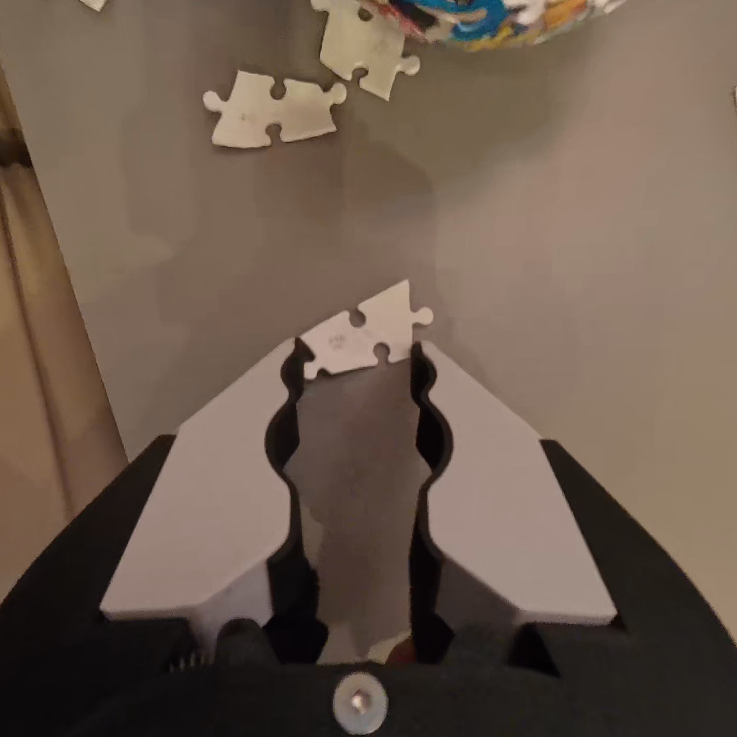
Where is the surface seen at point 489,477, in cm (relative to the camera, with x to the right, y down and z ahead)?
(2.2, 2.0, 8.4)

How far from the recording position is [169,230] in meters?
0.16

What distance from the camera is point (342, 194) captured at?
0.16 meters

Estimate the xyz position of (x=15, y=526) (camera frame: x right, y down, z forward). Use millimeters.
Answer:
(-137, 62, 171)

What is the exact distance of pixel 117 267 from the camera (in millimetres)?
155

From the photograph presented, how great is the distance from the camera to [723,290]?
15.9cm

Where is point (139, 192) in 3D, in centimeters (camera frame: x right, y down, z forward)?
(-7.8, -5.9, 15.6)

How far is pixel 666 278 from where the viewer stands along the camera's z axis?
0.16m

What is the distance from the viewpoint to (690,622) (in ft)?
0.20

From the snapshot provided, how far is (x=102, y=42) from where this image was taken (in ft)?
0.52

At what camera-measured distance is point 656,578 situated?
0.07 metres

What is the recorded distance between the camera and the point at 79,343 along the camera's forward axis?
0.19 metres

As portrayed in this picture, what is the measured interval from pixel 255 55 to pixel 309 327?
0.09 m

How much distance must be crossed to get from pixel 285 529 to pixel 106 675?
1.14 inches
